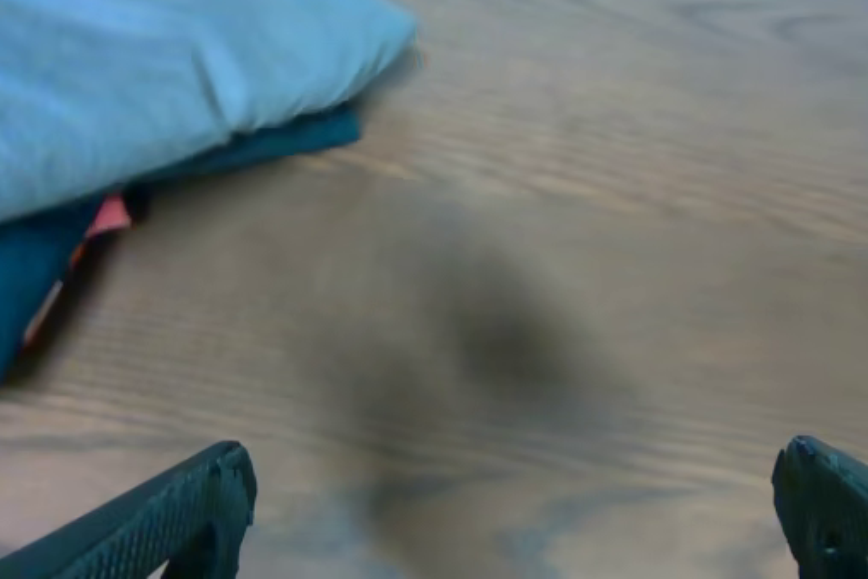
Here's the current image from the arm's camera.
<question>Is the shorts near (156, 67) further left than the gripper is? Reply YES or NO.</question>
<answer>YES.</answer>
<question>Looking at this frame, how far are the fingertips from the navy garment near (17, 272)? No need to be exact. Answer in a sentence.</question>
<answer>The straight-line distance between the gripper tips and the navy garment near (17, 272) is 275 mm.</answer>
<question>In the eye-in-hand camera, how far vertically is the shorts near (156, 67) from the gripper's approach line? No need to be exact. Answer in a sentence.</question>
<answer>In the gripper's frame, the shorts near (156, 67) sits relative to its pointing line, up or down, at 46 mm up.</answer>
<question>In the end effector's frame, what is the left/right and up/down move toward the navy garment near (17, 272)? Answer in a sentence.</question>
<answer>To center the navy garment near (17, 272) on the tool axis, the gripper moves 226 mm left and 37 mm down.</answer>
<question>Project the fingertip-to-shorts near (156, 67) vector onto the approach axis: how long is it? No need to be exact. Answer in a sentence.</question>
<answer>Counting only the direction the gripper points, the shorts near (156, 67) are ahead of the jaw tips by 198 mm.</answer>
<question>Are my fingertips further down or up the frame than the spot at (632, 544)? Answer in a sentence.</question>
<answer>In the frame, the fingertips appear further up.</answer>
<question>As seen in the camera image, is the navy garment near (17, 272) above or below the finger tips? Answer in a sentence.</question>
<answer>The navy garment near (17, 272) appears above the finger tips in the camera image.</answer>
